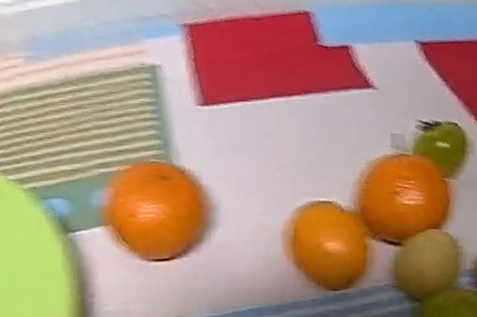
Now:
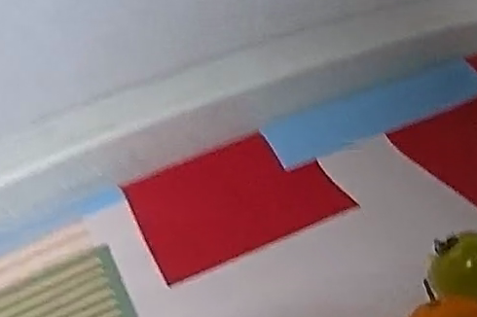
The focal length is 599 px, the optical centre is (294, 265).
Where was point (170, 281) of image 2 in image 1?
[202, 103]
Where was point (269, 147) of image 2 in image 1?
[313, 24]
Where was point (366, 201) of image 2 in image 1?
[380, 86]
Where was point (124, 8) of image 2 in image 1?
out of view
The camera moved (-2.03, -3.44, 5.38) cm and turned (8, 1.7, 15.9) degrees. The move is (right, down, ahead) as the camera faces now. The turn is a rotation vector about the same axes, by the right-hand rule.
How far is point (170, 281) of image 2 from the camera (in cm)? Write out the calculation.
Same point in image 1: (202, 103)
Lens distortion: too large to triangulate
Depth by eye ≈ 27.7 cm
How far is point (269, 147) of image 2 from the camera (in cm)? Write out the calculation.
Same point in image 1: (313, 24)
Lens distortion: too large to triangulate
Depth by eye ≈ 33.7 cm
